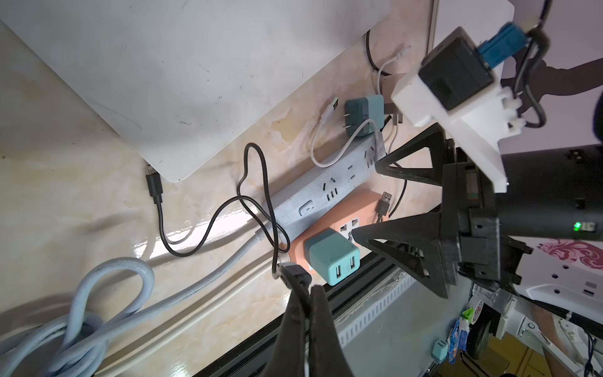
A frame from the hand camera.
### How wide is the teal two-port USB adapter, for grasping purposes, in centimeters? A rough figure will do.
5 cm

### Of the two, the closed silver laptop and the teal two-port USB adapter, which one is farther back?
the teal two-port USB adapter

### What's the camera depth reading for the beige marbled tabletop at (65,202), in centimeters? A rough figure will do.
14 cm

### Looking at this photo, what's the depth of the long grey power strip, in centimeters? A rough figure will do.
23 cm

